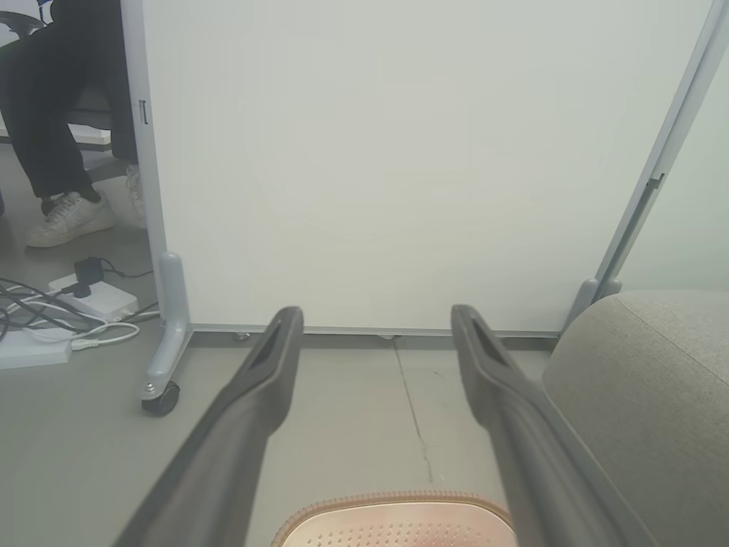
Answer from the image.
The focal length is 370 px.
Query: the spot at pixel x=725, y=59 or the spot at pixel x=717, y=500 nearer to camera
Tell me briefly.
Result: The spot at pixel x=717, y=500, by the look of it.
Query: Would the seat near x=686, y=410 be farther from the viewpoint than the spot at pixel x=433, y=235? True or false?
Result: false
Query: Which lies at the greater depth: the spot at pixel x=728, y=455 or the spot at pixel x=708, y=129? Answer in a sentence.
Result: The spot at pixel x=708, y=129 sits farther back.
